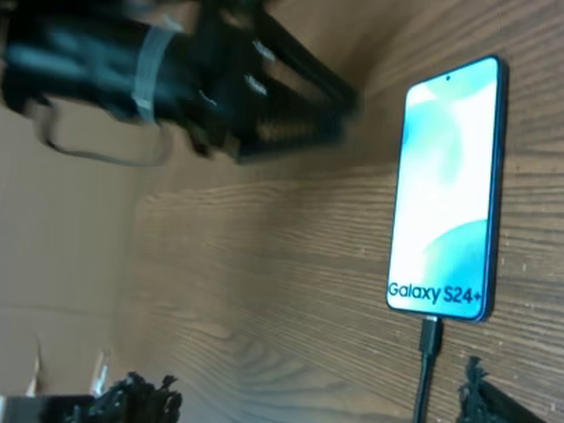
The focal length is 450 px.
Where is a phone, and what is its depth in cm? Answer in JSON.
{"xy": [441, 268], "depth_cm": 27.2}
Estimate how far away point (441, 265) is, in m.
0.27
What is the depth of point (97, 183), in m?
0.83
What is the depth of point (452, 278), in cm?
26.4
